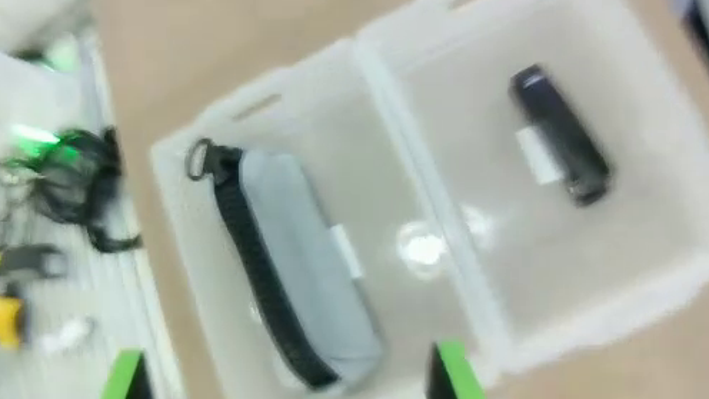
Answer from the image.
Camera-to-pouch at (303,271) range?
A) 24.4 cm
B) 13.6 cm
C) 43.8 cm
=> C)
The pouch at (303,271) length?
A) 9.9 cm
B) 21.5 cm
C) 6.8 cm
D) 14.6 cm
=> B)
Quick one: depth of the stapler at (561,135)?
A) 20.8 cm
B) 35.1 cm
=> B)
